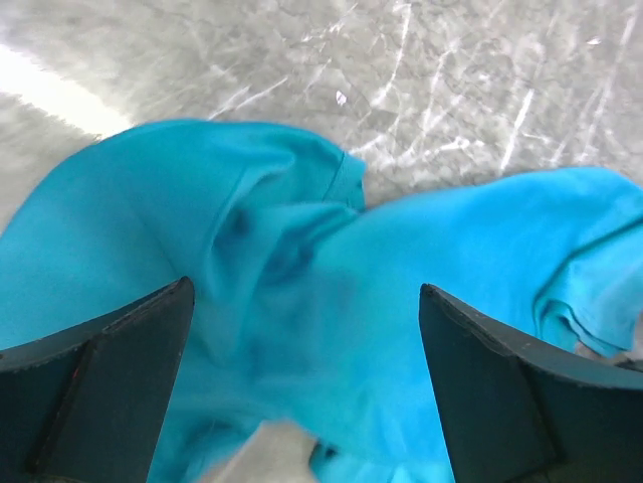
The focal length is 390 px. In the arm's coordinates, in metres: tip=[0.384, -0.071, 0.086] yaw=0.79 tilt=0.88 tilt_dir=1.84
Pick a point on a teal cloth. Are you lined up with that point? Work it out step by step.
Teal cloth: pixel (308, 277)
Where the gripper would land if lowered vertically: (254, 266)
Gap right in the image ~ 0.028 m
Gap up in the image ~ -0.007 m
Image right, in the arm's axes = (cos(yaw), sin(yaw)) = (cos(0.79), sin(0.79)) = (0.704, 0.710)
Image up, in the arm's axes = (-sin(yaw), cos(yaw)) = (-0.710, 0.704)
Move = gap right * image right + gap up * image up = 0.028 * (0.704, 0.710) + (-0.007) * (-0.710, 0.704) = (0.025, 0.015) m
New position = tip + move = (0.384, -0.071) + (0.025, 0.015) = (0.409, -0.056) m
Distance to move = sqrt(0.025**2 + 0.015**2) = 0.029 m
Lined up (within 0.02 m)? 0.029 >= 0.02, so no
